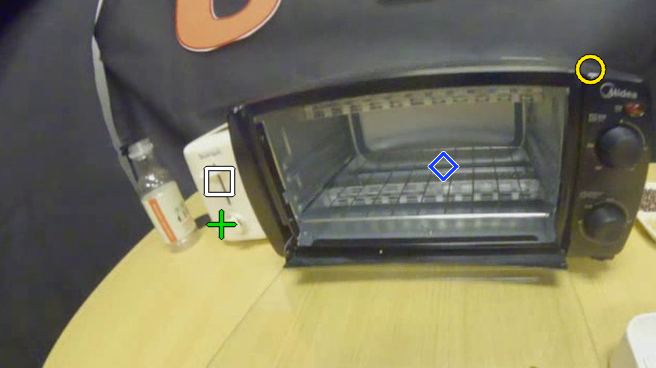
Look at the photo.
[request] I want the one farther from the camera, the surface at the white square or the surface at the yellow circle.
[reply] The surface at the white square
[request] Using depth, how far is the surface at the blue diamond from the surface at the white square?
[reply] 27.7 cm
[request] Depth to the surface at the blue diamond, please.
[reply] 40.9 cm
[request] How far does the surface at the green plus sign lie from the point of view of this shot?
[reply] 43.4 cm
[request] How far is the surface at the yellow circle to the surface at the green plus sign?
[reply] 44.0 cm
